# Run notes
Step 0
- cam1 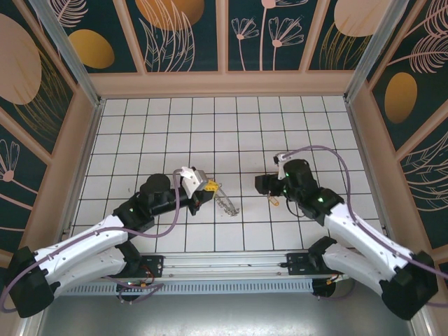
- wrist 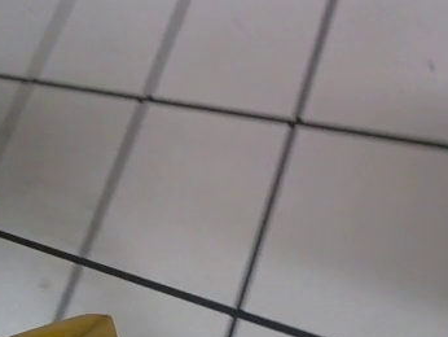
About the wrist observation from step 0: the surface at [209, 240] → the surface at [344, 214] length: 2.8 inches
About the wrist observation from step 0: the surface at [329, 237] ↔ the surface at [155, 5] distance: 7.7 inches
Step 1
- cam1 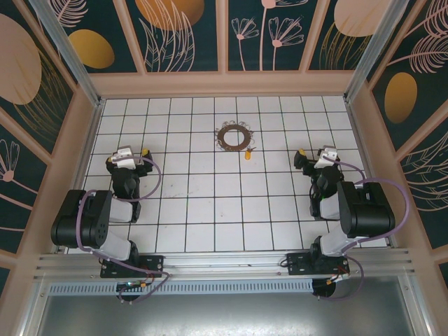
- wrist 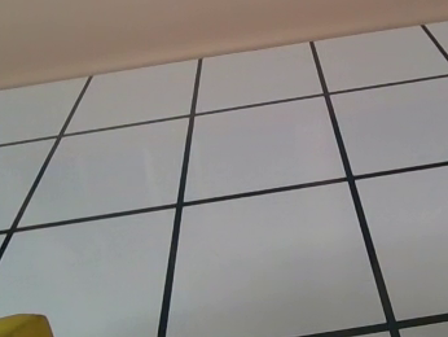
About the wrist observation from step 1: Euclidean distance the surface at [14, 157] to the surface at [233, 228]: 7.5 inches
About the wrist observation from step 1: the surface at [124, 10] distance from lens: 19.0 inches
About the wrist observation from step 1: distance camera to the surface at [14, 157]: 15.2 inches
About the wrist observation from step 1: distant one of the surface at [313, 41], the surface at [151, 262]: the surface at [313, 41]
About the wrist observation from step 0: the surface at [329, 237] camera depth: 9.4 inches
